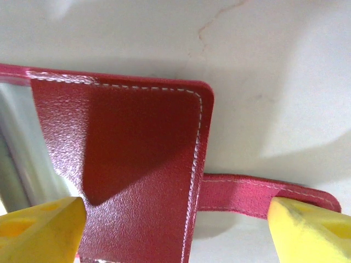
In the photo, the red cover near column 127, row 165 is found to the left of the gripper.
